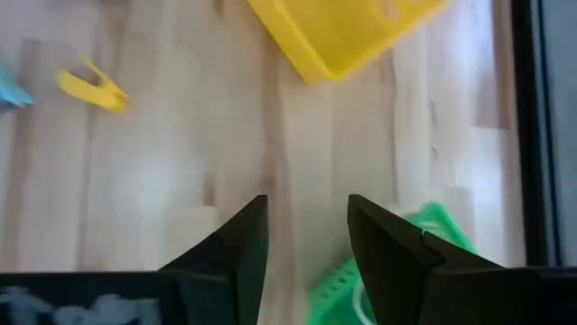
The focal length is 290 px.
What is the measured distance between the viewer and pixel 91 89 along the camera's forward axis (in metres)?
0.18

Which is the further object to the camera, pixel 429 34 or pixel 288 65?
pixel 429 34

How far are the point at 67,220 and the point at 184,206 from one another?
2.91 inches

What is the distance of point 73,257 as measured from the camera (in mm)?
190

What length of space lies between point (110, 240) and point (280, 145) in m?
0.13

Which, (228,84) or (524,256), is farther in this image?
(524,256)

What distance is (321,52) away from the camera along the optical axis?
23.4cm

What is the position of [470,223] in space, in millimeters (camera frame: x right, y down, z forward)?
(160, 54, 255)

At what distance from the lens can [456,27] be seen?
0.27 metres

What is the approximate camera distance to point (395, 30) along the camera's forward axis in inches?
8.61

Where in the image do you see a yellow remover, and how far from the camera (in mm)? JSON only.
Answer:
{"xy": [93, 88], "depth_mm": 185}

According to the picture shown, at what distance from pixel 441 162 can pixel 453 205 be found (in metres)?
0.04

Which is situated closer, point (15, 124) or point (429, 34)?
point (15, 124)

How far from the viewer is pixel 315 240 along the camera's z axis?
0.22 metres

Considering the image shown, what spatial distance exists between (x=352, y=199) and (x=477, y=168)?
0.22 m

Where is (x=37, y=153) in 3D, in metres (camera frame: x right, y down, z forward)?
(-0.164, -0.005, 0.191)

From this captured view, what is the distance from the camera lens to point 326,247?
226 millimetres

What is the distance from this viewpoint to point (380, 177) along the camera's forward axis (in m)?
0.24
